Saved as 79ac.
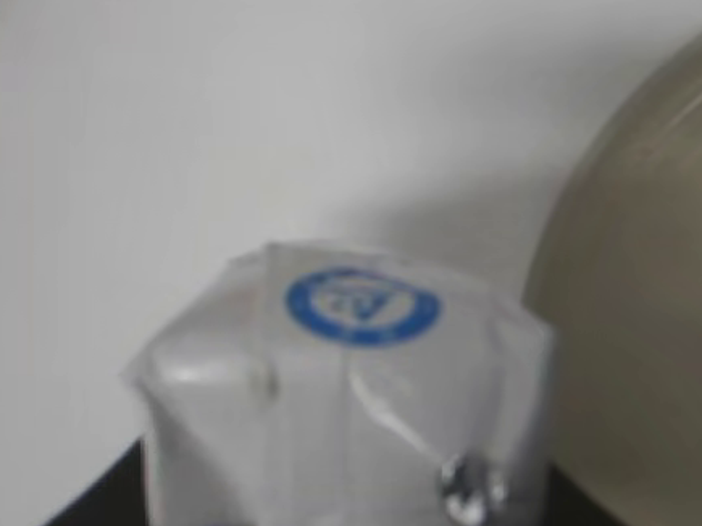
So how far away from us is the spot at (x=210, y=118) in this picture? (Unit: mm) 239 millimetres.
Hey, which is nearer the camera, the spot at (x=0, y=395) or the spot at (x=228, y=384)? The spot at (x=228, y=384).
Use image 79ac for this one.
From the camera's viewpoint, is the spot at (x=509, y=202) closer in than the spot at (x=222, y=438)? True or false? False.
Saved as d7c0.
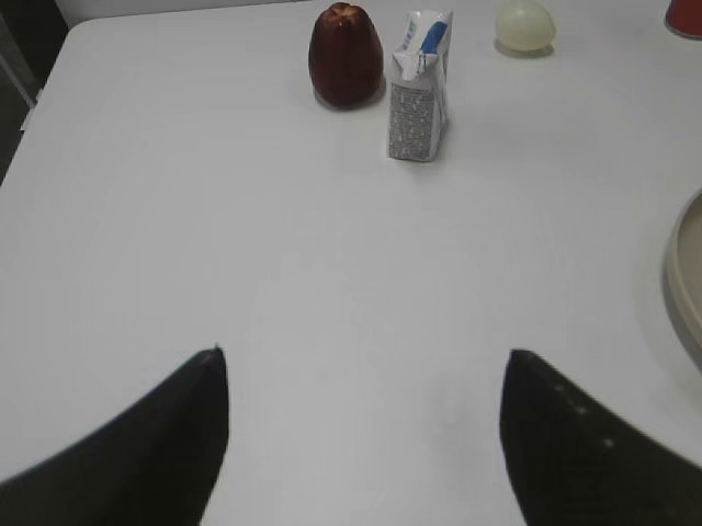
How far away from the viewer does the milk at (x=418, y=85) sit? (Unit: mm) 393 millimetres.
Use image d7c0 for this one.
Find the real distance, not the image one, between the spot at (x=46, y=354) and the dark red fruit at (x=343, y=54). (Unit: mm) 324 millimetres.
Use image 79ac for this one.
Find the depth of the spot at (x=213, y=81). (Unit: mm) 239 millimetres.
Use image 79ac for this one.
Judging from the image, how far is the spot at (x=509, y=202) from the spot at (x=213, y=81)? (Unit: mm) 97 millimetres.
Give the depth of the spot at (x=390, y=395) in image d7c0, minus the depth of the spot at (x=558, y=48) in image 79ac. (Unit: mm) 115 millimetres.
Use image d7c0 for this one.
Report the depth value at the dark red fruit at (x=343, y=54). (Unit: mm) 467 millimetres.
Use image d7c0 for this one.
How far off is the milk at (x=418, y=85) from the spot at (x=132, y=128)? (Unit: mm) 259 millimetres.
